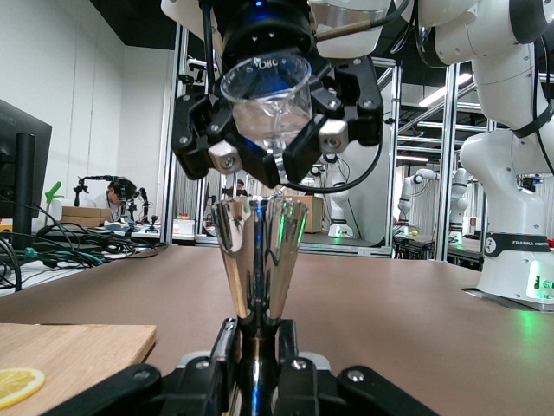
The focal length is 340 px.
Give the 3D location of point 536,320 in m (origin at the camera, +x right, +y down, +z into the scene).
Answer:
(0.465, 0.197, 0.603)

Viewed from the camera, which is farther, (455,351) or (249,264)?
(455,351)

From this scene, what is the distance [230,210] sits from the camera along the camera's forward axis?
12.7 centimetres

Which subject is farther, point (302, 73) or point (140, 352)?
point (140, 352)

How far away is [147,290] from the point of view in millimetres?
640

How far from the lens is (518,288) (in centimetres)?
71.7

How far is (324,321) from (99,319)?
324 mm

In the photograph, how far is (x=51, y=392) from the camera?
0.818 ft

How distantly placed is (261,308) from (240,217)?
0.037 m

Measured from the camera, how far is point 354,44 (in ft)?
1.058

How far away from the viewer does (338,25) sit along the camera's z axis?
29.7 centimetres

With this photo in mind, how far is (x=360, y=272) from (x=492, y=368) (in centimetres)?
64.5

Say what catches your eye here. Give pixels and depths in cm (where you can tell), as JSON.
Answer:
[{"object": "shiny metal cone-shaped cup", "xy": [258, 250], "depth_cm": 12.6}, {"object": "glass", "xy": [267, 92]}]

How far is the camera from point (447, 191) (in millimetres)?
1450

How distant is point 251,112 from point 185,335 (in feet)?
1.049

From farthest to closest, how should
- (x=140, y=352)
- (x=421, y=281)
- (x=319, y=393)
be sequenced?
(x=421, y=281) → (x=140, y=352) → (x=319, y=393)

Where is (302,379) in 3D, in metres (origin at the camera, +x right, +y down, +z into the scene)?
(0.007, 0.054, 0.109)

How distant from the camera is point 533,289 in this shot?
706 mm
